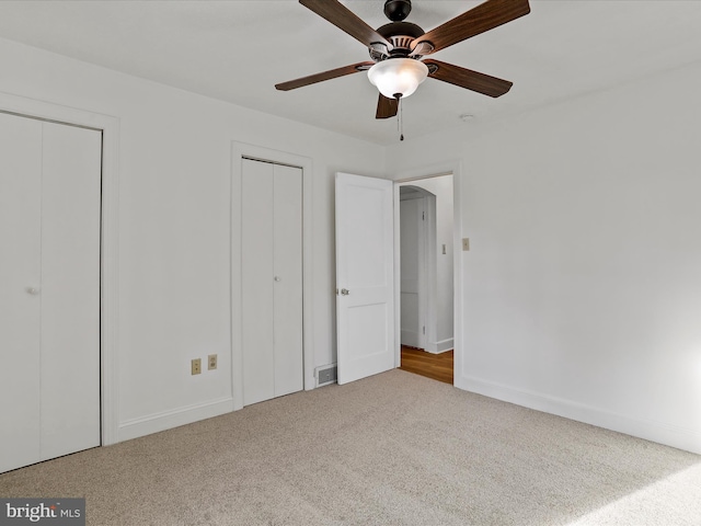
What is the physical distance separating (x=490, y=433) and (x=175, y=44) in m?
3.12

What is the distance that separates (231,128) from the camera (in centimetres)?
324

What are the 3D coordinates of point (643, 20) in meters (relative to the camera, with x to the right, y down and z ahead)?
(1.46, -1.21, 2.06)

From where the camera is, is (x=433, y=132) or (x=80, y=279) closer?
(x=80, y=279)

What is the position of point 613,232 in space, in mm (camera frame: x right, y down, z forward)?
(1829, -209, 2859)

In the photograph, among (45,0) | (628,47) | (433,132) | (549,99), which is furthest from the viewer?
(433,132)

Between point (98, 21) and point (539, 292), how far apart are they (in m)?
3.34

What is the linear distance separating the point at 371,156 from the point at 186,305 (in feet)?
8.00

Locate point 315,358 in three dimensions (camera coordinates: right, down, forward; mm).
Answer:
(-321, 892, 3834)

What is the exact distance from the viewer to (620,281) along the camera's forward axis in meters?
2.84

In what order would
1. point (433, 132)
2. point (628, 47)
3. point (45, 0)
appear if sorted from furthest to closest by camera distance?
point (433, 132), point (628, 47), point (45, 0)

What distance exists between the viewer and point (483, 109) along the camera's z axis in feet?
10.7

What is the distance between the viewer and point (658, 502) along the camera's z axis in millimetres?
2020

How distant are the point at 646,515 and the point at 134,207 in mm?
3339

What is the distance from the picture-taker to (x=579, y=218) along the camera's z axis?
3025 millimetres

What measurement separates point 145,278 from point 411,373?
2.71m

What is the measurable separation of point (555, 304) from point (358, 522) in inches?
85.9

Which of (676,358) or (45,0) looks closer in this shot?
(45,0)

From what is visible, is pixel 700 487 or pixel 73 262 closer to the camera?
pixel 700 487

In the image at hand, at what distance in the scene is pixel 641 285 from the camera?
108 inches

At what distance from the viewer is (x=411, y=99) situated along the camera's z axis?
3.08 m

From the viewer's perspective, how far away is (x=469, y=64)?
8.30 ft

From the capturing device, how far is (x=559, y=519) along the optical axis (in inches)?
73.7
